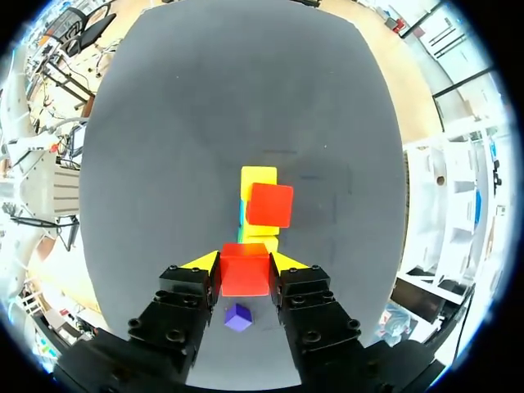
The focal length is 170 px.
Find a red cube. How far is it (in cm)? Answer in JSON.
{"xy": [270, 205], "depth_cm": 11.8}
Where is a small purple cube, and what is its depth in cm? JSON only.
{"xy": [239, 318], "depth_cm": 19.9}
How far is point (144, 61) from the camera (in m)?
0.224
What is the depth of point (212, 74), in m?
0.234
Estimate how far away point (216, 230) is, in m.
0.231
